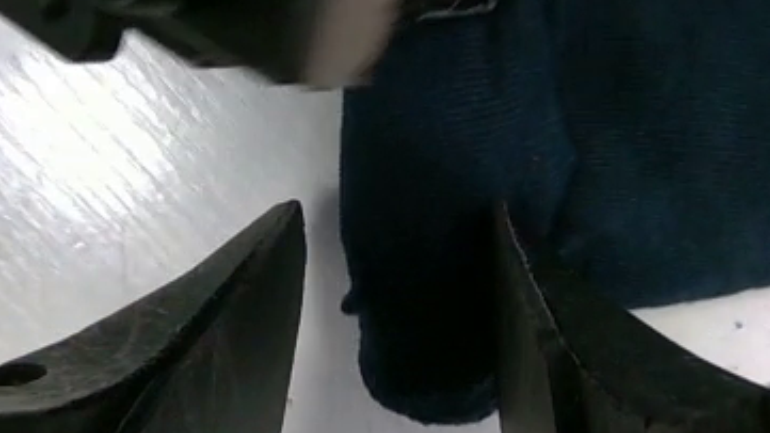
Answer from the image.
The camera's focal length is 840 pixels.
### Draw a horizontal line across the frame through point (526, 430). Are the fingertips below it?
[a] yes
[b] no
b

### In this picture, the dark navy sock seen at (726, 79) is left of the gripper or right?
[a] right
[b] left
a

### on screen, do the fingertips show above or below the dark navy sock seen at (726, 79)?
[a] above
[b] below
b

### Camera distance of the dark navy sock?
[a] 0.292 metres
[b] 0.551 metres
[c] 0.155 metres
c

